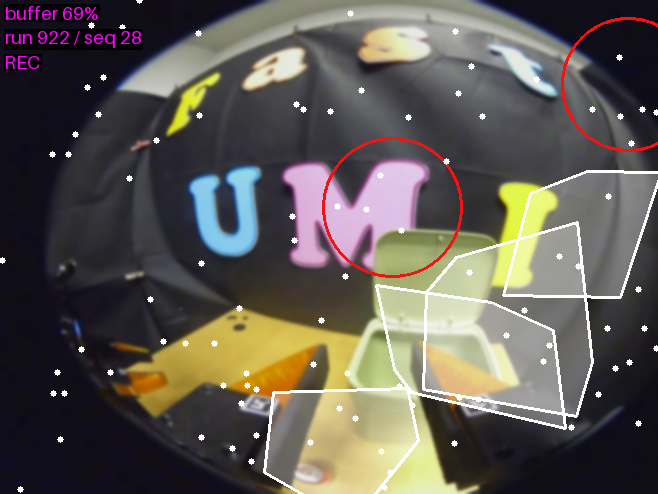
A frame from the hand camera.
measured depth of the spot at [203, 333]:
69.9 cm
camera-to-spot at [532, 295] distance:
38.0 cm
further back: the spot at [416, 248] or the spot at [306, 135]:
The spot at [306, 135]
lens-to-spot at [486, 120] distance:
31.0 cm
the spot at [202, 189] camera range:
61.9 cm
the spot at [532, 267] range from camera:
36.1 cm
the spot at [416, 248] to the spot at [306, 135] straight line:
40.1 cm
